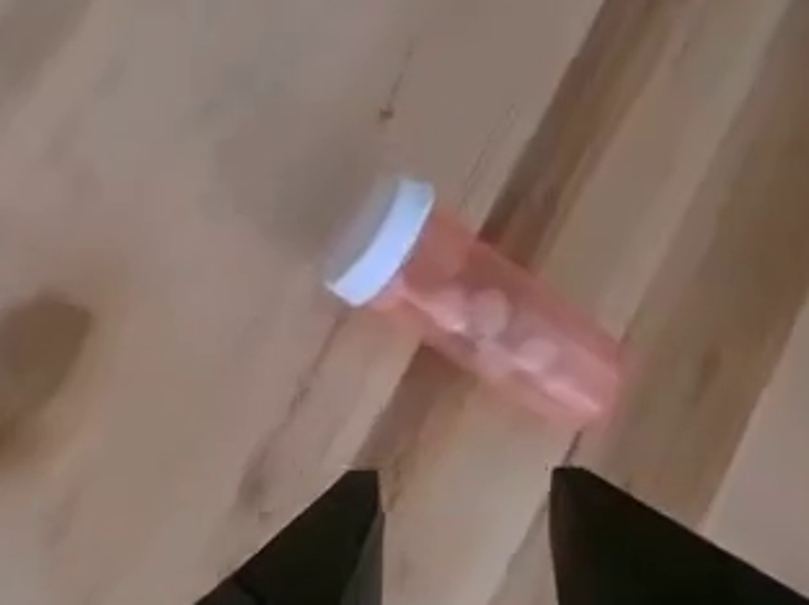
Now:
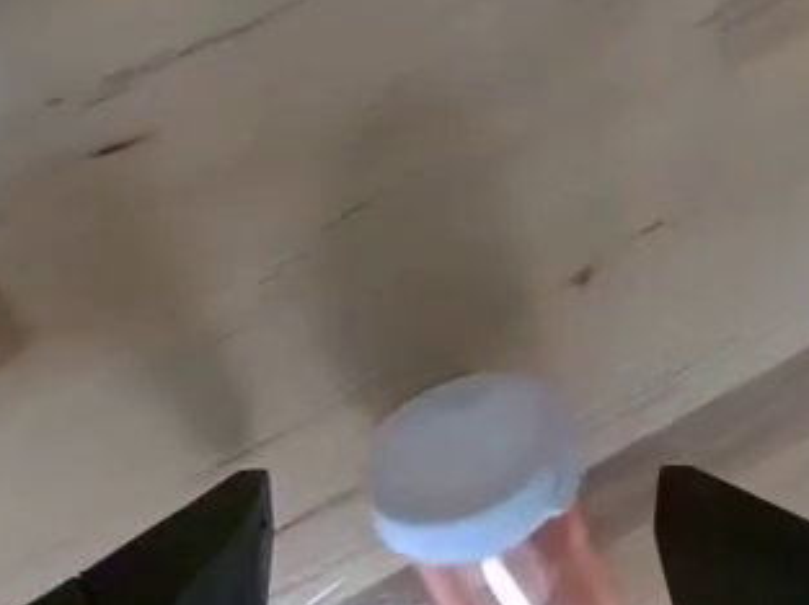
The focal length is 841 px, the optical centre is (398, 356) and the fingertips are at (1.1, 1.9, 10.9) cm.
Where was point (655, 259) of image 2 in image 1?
[422, 79]
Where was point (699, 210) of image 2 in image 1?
[427, 38]
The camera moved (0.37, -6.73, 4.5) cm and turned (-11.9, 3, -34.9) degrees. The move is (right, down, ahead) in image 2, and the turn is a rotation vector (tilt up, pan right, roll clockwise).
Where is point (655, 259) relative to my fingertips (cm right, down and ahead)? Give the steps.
Match in image 1: (422, 79)
Lens distortion: small
Without the rotation = (422, 79) rotated by (11.9, -3, 34.9) degrees = (603, -60)
Shift in y = -60 - 259 = -319 px
Pixels from centre = -60 - 356 = -416 px
Depth = (focal length * move down - pixels from centre * move ahead) / shift = (841 * (-6.73) - (-416) * 4.5) / (-319) = (-5659.93 - (-1872)) / (-319) = -3787.93 / (-319) = 11.9 cm
Right of the camera = (x - centre x) * depth / focal length = (655 - 398) * 11.9 / 841 = 3.6 cm
Down from the camera = (y - centre y) * depth / focal length = (259 - 356) * 11.9 / 841 = -1.4 cm
Offset = (right, down, depth) - fingertips = (3.6, -1.4, 11.9) - (1.1, 1.9, 10.9) = (2.5, -3.3, 1.0) cm
Would the fingertips close on that exact spot? no
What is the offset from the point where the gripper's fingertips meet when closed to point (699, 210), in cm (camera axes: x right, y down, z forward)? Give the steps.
Match in image 1: (427, 38)
Lens distortion: small
Without the rotation = (427, 38) rotated by (11.9, -3, 34.9) degrees = (635, -97)
Shift in y = -97 - 210 = -307 px
Pixels from centre = -97 - 356 = -453 px
Depth = (focal length * move down - pixels from centre * move ahead) / shift = (841 * (-6.73) - (-453) * 4.5) / (-307) = (-5659.93 - (-2038.5)) / (-307) = -3621.43 / (-307) = 11.8 cm
Right of the camera = (x - centre x) * depth / focal length = (699 - 398) * 11.8 / 841 = 4.2 cm
Down from the camera = (y - centre y) * depth / focal length = (210 - 356) * 11.8 / 841 = -2.0 cm
Offset = (right, down, depth) - fingertips = (4.2, -2.0, 11.8) - (1.1, 1.9, 10.9) = (3.1, -3.9, 0.9) cm
Would the fingertips close on that exact spot? no
